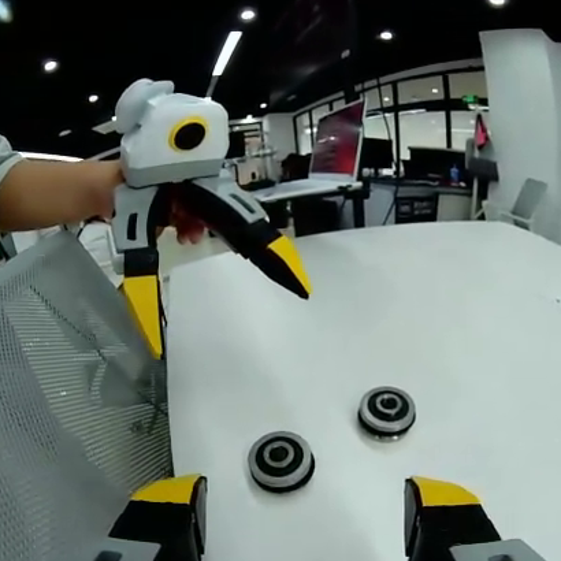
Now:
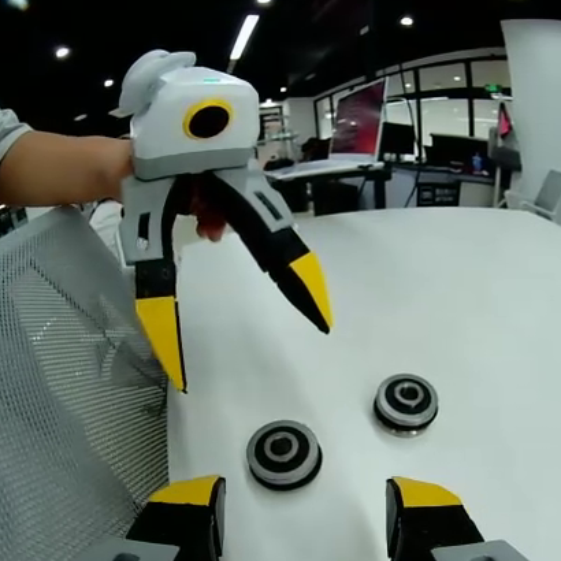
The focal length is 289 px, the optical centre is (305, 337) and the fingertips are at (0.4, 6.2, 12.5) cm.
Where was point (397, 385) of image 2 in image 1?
[378, 396]
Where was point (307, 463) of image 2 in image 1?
[301, 468]
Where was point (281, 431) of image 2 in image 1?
[278, 441]
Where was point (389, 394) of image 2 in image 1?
[371, 405]
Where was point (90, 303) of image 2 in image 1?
[85, 323]
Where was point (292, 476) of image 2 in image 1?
[289, 479]
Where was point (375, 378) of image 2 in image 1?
[358, 391]
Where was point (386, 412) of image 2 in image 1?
[369, 420]
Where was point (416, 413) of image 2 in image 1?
[396, 421]
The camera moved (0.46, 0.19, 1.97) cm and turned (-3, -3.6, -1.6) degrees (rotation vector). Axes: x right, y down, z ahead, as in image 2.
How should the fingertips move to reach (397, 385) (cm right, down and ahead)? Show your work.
In image 1: (378, 396)
Lens distortion: small
Corrected for the turn = (378, 396) rotated by (3, 3.6, 1.6) degrees = (395, 384)
Disparity in x = 395 − 397 = -2 px, too small to triangulate
Depth ≈ 18.6 cm
Right of the camera ≈ 6.2 cm
Down from the camera ≈ 3.2 cm
Offset = (right, down, depth) − fingertips = (6.2, 3.2, 18.6) − (0.4, 6.2, 12.5) = (5.8, -3.0, 6.1) cm
Is that point where the fingertips would close? no
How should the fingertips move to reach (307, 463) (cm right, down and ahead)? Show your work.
In image 1: (301, 468)
Lens distortion: too large to triangulate
Depth ≈ 14.6 cm
Right of the camera ≈ 0.1 cm
Down from the camera ≈ 6.8 cm
Offset = (right, down, depth) − fingertips = (0.1, 6.8, 14.6) − (0.4, 6.2, 12.5) = (-0.3, 0.6, 2.1) cm
Is that point where the fingertips would close? no
